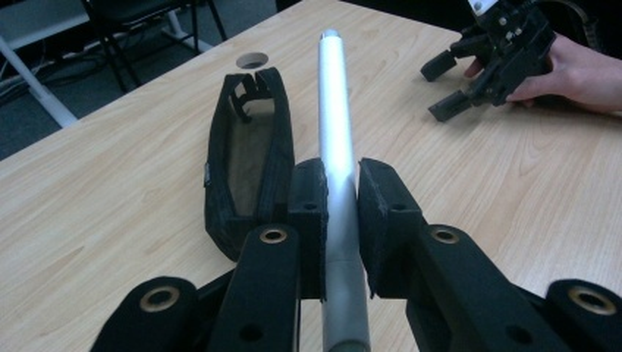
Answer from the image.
<question>camera distance: the spot at pixel <129, 189> less than the spot at pixel <75, 63>? Return a boolean.</question>
<answer>True</answer>
<question>Less than 100 millimeters from the camera: is that where the spot at pixel <166, 285> is? Return a boolean.</question>
<answer>True</answer>
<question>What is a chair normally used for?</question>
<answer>A chair is normally used for sitting on.</answer>
<question>The open black fabric case near <244, 154> — depth in millimeters?</question>
<answer>356 millimeters</answer>
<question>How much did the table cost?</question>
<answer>Can't tell from the photo.</answer>
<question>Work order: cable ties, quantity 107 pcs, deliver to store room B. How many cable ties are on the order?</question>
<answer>The order lists 107 pcs of cable ties.</answer>
<question>Depth estimate for the spot at pixel <228, 213>, please. Answer in millimeters.</question>
<answer>225 millimeters</answer>
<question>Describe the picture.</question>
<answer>A black gripper holds a silvery-white tube over a light wooden table, beside an open black case, with a hand and another black gripper device at the upper right.</answer>
